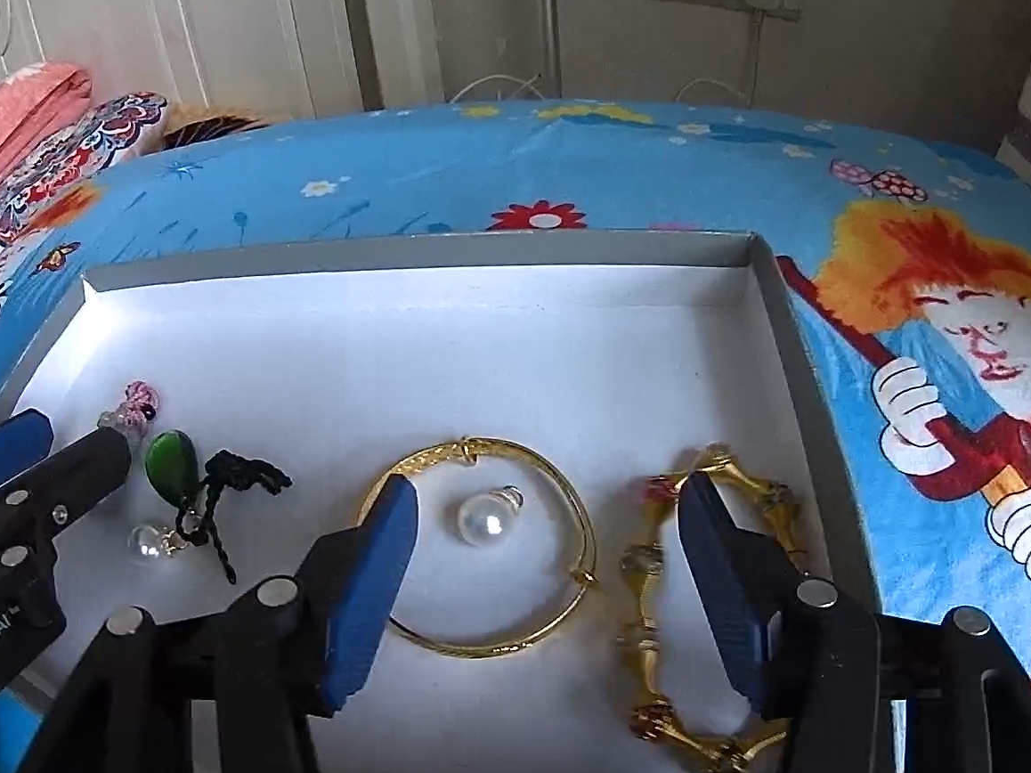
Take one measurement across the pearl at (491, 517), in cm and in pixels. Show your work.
Physical size: about 1.7 cm
Endpoints: (456, 526), (519, 511)
Size in the image = sqrt((519 - 456)^2 + (526 - 511)^2) = 65 px
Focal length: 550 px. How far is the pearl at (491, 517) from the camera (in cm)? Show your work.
Distance = focal length * physical size / size in the image = 550 * 1.7 / 65 = 14.4 cm
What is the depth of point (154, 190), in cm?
28.9
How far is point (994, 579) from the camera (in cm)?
11.4
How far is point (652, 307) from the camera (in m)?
0.185
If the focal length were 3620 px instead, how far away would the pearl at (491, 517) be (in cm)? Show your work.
Distance = focal length * physical size / size in the image = 3620 * 1.7 / 65 = 94.7 cm
